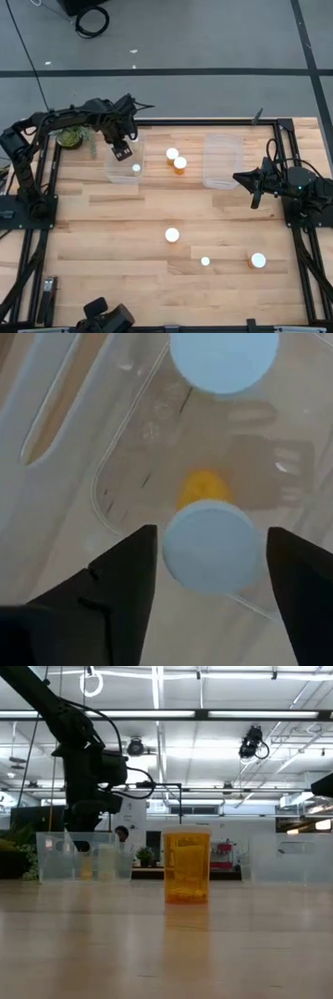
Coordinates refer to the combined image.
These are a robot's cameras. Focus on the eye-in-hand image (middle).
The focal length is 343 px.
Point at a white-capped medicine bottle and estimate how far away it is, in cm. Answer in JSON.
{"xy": [212, 546], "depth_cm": 8.8}
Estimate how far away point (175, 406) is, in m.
0.14
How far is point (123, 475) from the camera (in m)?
0.15
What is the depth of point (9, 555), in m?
0.16
